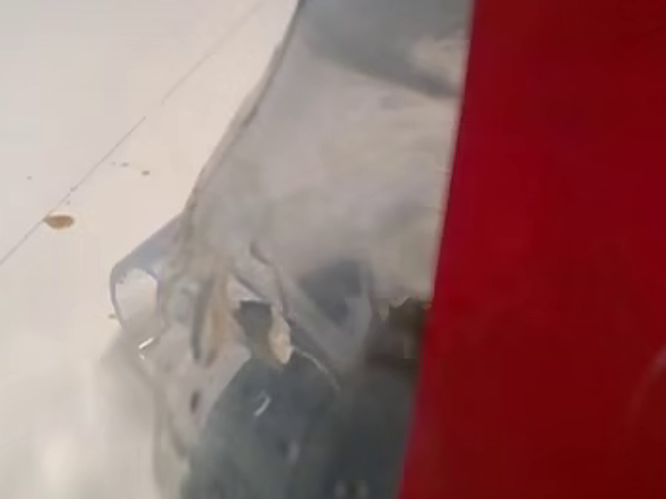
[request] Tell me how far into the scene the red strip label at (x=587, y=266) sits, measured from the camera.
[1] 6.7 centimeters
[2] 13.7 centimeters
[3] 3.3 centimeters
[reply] 1
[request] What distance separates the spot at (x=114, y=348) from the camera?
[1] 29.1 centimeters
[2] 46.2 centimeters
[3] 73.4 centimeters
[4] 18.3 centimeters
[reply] 1
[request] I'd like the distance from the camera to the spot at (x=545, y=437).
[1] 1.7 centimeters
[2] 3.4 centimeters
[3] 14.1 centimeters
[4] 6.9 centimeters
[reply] 4
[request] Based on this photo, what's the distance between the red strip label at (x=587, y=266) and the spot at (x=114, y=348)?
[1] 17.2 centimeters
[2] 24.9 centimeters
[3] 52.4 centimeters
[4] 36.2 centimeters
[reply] 2
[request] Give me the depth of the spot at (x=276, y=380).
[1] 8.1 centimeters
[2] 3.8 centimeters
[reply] 1
